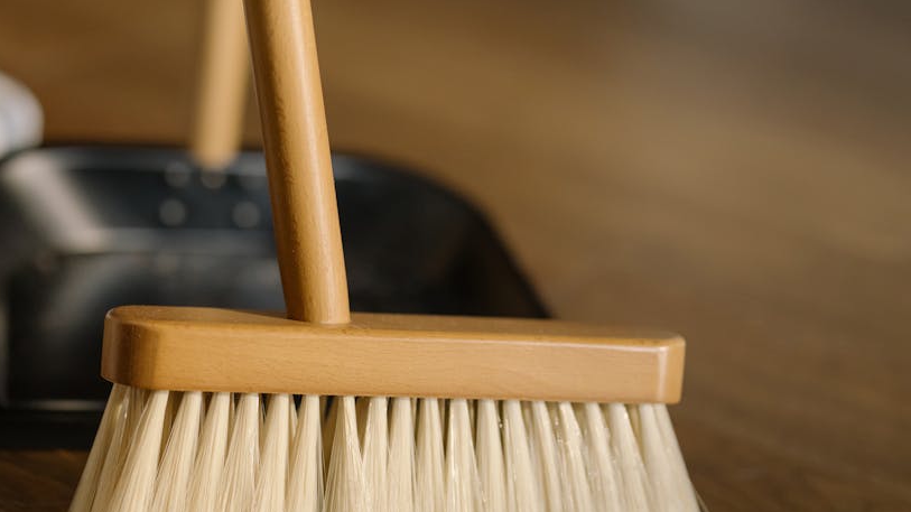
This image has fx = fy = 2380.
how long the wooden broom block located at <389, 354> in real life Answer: The physical length of the wooden broom block located at <389, 354> comes to roughly 249 millimetres.
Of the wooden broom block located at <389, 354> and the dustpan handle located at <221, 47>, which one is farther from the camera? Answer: Of the two, the dustpan handle located at <221, 47> and the wooden broom block located at <389, 354>, the farther is the dustpan handle.
